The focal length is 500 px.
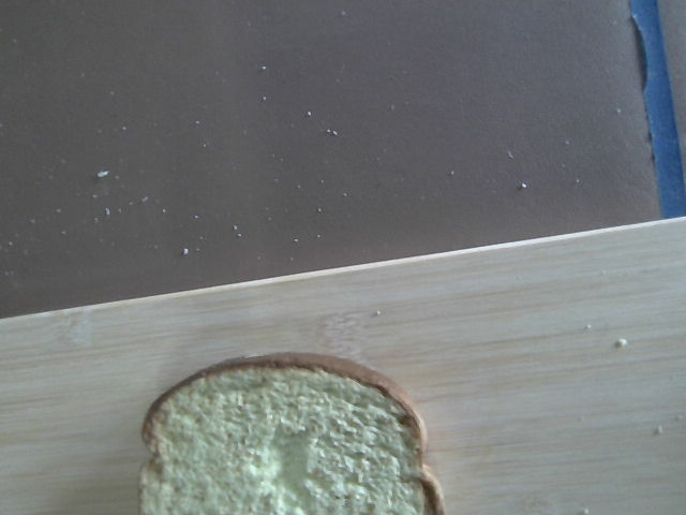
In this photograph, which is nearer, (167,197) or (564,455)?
(564,455)

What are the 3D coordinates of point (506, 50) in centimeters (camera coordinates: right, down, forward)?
(6.5, -8.2, 19.9)

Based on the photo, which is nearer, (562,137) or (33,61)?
(562,137)

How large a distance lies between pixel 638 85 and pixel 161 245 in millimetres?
206

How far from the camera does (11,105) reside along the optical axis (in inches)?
8.82

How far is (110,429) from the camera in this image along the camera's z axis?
0.205m

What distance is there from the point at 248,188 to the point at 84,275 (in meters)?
0.085

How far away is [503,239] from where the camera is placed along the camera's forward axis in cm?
20.1

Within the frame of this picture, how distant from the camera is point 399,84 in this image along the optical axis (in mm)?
204

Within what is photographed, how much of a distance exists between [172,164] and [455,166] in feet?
0.397

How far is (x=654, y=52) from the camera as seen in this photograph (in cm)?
19.2

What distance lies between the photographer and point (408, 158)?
20.4 cm

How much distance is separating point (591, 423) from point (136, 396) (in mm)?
180

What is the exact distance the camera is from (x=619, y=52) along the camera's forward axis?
0.636ft

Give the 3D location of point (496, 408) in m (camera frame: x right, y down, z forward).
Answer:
(0.059, 0.059, 0.191)

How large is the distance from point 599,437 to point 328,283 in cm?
11.9

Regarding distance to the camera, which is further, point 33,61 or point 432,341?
point 33,61

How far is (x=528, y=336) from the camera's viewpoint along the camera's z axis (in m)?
0.190

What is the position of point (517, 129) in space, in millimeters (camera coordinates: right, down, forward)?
(69, -51, 199)

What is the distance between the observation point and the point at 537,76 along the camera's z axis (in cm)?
19.8

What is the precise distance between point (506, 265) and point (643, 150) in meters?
0.071
